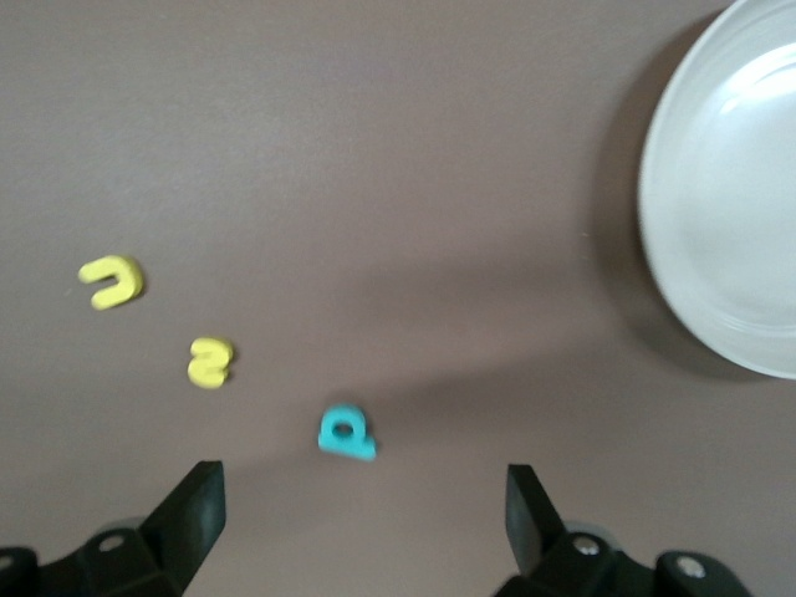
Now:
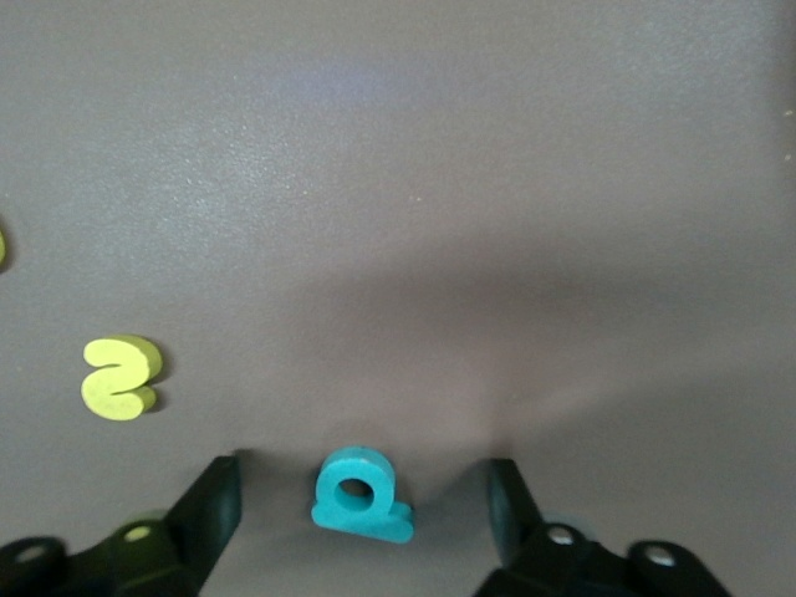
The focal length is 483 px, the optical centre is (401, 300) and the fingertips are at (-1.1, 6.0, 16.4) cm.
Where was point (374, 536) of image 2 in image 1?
[353, 456]
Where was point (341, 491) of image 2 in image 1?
[334, 428]
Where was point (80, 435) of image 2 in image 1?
[185, 398]
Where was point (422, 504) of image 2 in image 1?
[381, 437]
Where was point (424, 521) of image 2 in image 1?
[383, 446]
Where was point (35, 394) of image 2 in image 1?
[157, 372]
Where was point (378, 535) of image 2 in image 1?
[355, 455]
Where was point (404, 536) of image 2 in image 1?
[370, 456]
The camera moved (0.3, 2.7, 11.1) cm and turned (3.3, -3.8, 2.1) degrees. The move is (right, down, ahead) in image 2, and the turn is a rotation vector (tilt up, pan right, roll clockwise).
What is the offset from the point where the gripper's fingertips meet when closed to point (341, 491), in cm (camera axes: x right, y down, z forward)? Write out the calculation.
In image 1: (334, 428)
Lens distortion: small
With the camera's turn undone = (334, 428) rotated by (-3.3, 3.8, -2.1) degrees = (371, 459)
Shift in y = 459 − 491 = -32 px
Pixels from centre = 459 − 300 = 159 px
Depth = (focal length × move down − pixels from centre × move ahead) / shift = (483 × 2.7 − 159 × 11.1) / (-32) = (1304.1 − 1764.9) / (-32) = -460.8 / (-32) = 14.4 cm
Right of the camera = (x − centre x) × depth / focal length = (341 − 401) × 14.4 / 483 = -1.8 cm
Down from the camera = (y − centre y) × depth / focal length = (491 − 300) × 14.4 / 483 = 5.7 cm
Offset = (right, down, depth) − fingertips = (-1.8, 5.7, 14.4) − (-1.1, 6.0, 16.4) = (-0.7, -0.3, -2.0) cm
Would closing now pinch that exact spot? yes
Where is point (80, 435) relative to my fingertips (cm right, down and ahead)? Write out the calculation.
In image 1: (185, 398)
Lens distortion: small
With the camera's turn undone = (185, 398) rotated by (-3.3, 3.8, -2.1) degrees = (224, 432)
Shift in x = 224 − 80 = 144 px
Pixels from centre = 224 − 401 = -177 px
Depth = (focal length × move right − pixels from centre × move ahead) / shift = (483 × 0.3 − (-177) × 11.1) / 144 = (144.9 − (-1964.7)) / 144 = 2109.6 / 144 = 14.6 cm
Right of the camera ≈ -9.8 cm
Down from the camera ≈ 4.2 cm
Offset = (right, down, depth) − fingertips = (-9.8, 4.2, 14.6) − (-1.1, 6.0, 16.4) = (-8.7, -1.8, -1.8) cm
Would closing now pinch that exact spot? no
